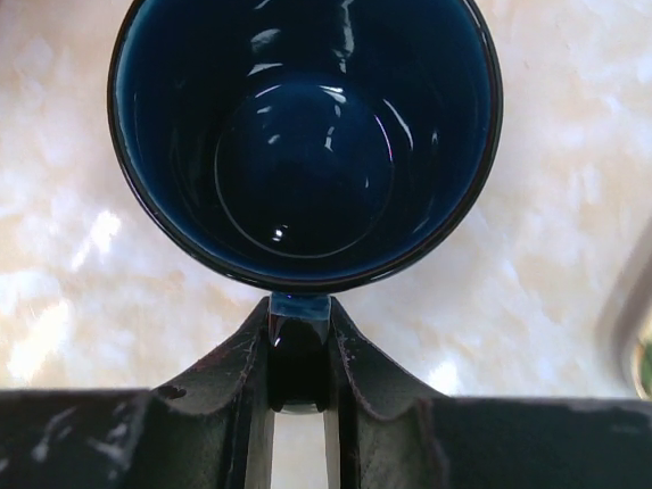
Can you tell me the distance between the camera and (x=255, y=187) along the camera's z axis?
155 millimetres

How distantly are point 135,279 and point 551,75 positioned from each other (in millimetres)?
194

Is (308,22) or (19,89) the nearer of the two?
(308,22)

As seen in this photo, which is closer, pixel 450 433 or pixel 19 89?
pixel 450 433

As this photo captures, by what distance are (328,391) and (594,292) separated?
0.134 m

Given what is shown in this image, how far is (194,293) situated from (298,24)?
0.108 metres

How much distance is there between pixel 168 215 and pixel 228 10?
6.1cm

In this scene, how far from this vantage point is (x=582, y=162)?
0.189 meters

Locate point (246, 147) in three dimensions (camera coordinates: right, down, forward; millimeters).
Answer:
(-28, -34, 154)

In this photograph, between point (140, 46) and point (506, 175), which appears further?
point (506, 175)

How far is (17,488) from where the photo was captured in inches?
1.13

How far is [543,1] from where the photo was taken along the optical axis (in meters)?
0.193

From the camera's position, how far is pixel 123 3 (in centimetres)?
18.5

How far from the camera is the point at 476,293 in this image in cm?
18.5

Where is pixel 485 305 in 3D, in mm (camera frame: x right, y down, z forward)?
(65, 25, 184)

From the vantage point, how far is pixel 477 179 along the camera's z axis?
104mm

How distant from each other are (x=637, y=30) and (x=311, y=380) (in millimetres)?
203

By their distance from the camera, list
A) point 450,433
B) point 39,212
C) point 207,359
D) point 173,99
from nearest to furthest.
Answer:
point 450,433, point 207,359, point 173,99, point 39,212

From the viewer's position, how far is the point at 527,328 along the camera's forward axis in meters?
0.185

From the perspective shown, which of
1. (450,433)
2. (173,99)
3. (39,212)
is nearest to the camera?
(450,433)

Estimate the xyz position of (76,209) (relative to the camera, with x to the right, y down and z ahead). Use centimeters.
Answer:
(-10.3, -1.4, 18.0)

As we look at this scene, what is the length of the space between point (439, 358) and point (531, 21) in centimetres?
14.9

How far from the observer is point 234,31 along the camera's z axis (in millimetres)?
126
